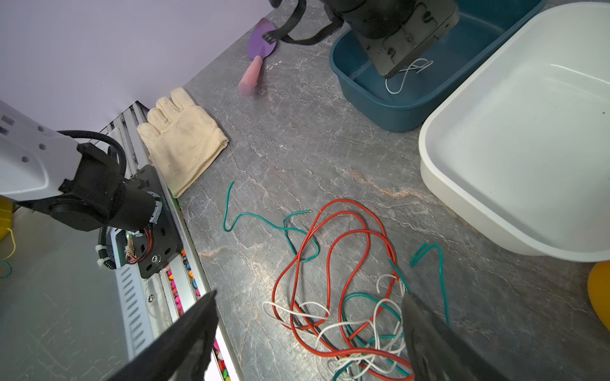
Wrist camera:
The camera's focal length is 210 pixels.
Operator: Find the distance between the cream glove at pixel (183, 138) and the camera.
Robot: Approximately 41.1 cm.
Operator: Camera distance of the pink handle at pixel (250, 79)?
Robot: Approximately 38.9 cm.
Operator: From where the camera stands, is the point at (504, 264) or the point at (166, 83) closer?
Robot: The point at (504, 264).
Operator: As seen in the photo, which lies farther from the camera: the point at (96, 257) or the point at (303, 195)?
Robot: The point at (96, 257).
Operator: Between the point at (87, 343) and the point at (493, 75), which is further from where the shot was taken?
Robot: The point at (87, 343).
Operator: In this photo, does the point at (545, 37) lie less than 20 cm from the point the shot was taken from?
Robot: Nope.
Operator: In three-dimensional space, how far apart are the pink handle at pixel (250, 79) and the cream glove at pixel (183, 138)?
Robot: Approximately 16.9 cm.
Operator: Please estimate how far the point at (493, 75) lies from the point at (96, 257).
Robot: Approximately 63.9 cm.
